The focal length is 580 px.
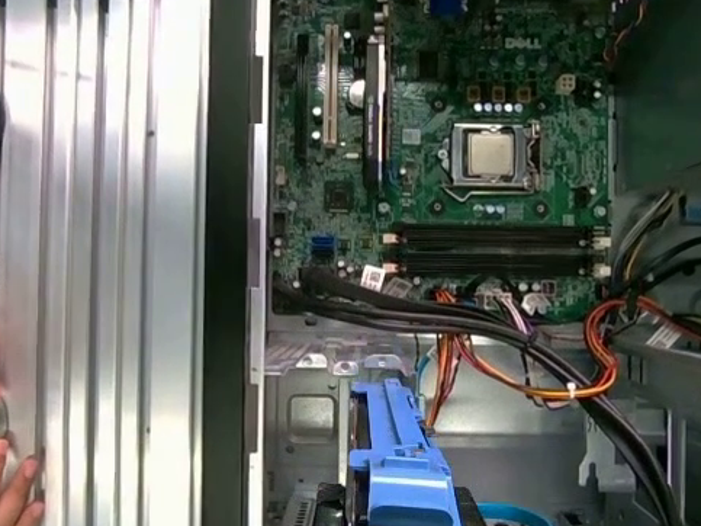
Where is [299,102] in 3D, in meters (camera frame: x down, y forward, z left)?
(-0.116, 0.421, 0.037)

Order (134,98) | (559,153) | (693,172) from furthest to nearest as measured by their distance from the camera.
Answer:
1. (134,98)
2. (559,153)
3. (693,172)

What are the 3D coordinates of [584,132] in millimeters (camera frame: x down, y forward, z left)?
(-96, 421, -172)

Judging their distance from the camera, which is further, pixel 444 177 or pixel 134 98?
pixel 134 98

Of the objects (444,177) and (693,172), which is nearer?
(693,172)

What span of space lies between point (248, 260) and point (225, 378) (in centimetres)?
5.5

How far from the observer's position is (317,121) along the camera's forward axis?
416 mm

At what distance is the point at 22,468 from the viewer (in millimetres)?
426

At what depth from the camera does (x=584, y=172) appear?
42.0 centimetres

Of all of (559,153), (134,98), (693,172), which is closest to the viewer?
(693,172)

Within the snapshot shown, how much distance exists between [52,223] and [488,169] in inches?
13.08

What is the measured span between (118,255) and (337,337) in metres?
0.181

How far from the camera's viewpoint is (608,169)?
0.423 m

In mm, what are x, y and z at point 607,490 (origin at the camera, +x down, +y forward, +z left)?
(149, 366, -168)

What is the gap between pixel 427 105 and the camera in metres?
0.424

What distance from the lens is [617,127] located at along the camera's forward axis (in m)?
0.426

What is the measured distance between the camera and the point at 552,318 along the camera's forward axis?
1.352 feet

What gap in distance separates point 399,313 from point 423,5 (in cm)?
23.7

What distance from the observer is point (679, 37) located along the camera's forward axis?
340mm

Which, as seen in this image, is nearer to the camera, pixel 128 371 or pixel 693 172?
pixel 693 172

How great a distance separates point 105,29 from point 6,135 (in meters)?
0.112

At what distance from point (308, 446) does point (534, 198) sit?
9.81 inches

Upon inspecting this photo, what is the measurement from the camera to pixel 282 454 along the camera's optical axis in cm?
42.6
